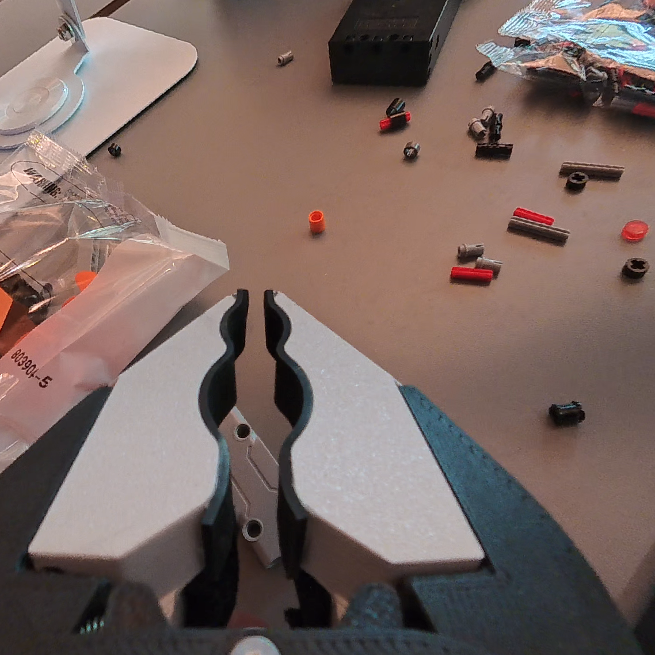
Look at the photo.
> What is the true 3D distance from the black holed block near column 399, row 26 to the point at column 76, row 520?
They're about 11.6 in apart.
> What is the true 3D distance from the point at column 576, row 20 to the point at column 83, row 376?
They're about 12.0 in apart.
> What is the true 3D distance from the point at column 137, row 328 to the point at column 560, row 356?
They're about 6.5 in apart.
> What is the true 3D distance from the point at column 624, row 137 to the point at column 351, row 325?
They're about 6.1 in apart.
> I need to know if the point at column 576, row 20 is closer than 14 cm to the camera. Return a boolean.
False
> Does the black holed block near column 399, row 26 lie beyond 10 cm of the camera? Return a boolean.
True
